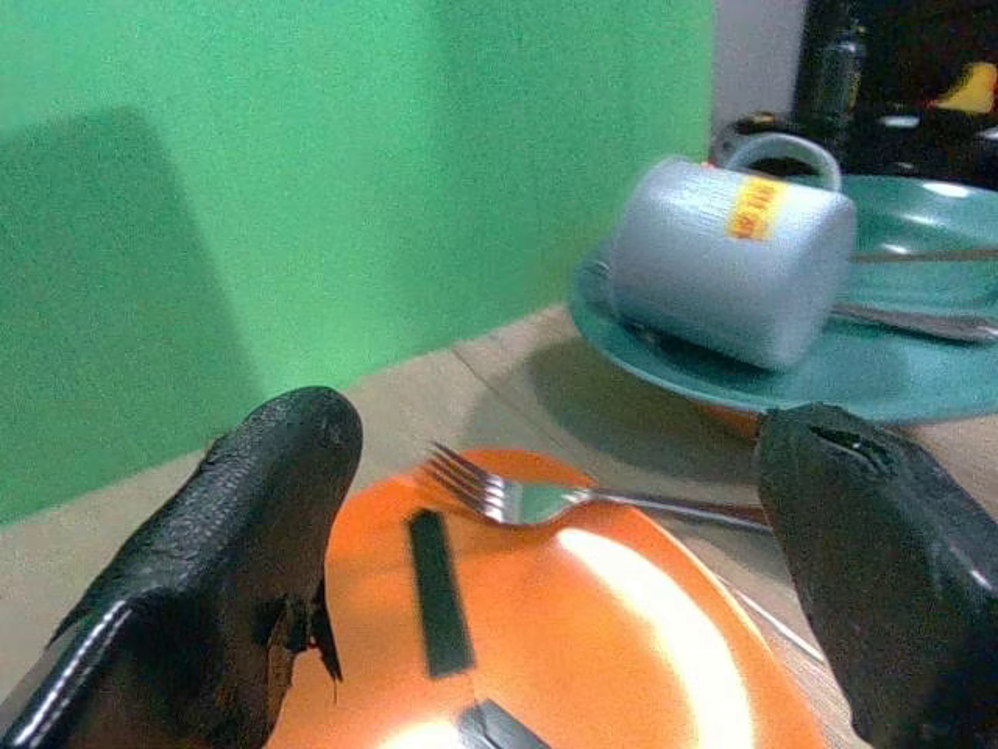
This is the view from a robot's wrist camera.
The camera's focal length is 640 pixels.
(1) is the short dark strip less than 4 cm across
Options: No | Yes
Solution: Yes
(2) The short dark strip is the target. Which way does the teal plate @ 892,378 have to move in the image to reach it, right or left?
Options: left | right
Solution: left
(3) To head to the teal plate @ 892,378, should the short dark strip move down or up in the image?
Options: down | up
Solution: up
